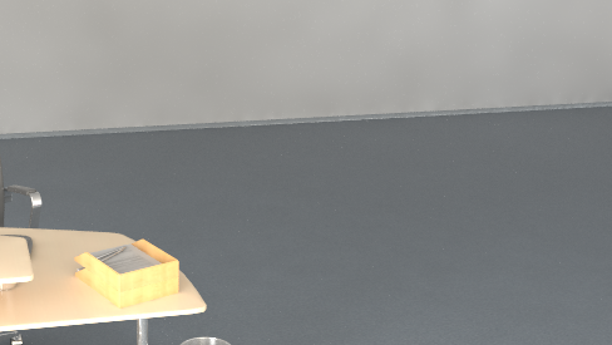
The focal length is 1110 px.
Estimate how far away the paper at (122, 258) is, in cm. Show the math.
Edges: (92, 254), (159, 263)
Actual size ~ 22.8 cm
Apparent size = sqrt((159 - 92)**2 + (263 - 254)**2) = 68 px
Depth = focal length * actual size / apparent size = 1110 * 22.8 / 68 = 372.2 cm
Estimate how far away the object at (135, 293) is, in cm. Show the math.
Edges: (77, 277), (179, 288)
Actual size ~ 34.8 cm
Apparent size = sqrt((179 - 77)**2 + (288 - 277)**2) = 103 px
Depth = focal length * actual size / apparent size = 1110 * 34.8 / 103 = 375.0 cm
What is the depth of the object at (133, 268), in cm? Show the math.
Edges: (87, 273), (173, 257)
Actual size ~ 29.6 cm
Apparent size = sqrt((173 - 87)**2 + (273 - 257)**2) = 87 px
Depth = focal length * actual size / apparent size = 1110 * 29.6 / 87 = 377.7 cm
